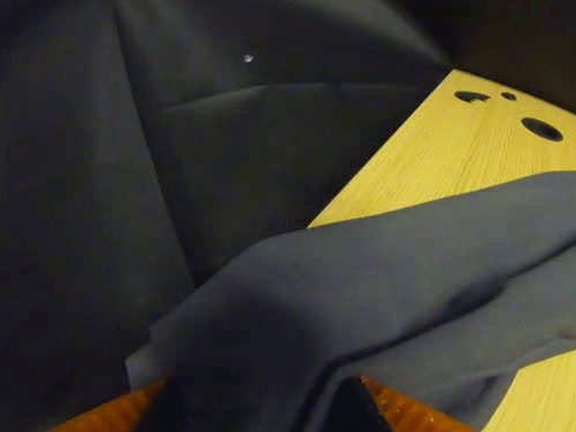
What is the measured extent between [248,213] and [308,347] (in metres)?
0.387

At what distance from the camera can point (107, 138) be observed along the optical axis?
39.0 centimetres

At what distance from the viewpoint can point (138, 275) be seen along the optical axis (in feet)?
1.562

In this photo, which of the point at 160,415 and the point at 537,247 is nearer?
the point at 160,415

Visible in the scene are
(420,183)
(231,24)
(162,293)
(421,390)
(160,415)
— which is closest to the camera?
(160,415)

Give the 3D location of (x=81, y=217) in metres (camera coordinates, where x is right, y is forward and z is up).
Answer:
(-0.248, 0.393, 0.001)

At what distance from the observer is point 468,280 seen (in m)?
0.184

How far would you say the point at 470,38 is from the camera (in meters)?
0.389

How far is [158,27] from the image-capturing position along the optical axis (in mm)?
368

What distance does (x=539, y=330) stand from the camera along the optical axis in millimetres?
153

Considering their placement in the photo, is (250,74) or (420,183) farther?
(250,74)

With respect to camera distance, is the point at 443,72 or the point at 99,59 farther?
the point at 443,72

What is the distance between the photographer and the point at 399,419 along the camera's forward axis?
10.6 centimetres

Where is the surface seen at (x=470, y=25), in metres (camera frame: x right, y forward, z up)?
(0.236, 0.370, 0.279)

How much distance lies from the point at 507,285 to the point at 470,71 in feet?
1.350

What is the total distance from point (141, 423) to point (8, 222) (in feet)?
1.139

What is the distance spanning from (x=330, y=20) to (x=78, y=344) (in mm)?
590

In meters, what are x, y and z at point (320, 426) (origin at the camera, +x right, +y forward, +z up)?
(0.015, 0.129, -0.099)

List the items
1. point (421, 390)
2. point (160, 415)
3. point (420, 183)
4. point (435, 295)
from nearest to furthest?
point (160, 415) → point (421, 390) → point (435, 295) → point (420, 183)

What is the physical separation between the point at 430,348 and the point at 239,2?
44.6cm

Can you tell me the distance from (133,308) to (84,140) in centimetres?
27.7

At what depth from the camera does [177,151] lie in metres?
0.454

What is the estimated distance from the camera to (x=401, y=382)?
141 millimetres
